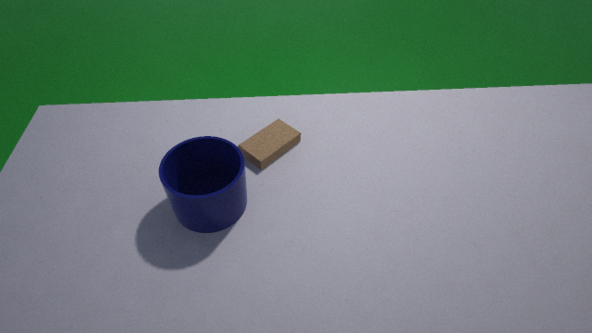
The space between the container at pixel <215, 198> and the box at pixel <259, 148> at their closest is 3.8 centimetres.
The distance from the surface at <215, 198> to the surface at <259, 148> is 14.9 centimetres.
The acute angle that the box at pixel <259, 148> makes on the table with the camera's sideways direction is 48°.
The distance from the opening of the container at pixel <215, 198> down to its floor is 7.5 centimetres.
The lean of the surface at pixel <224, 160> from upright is 1°.
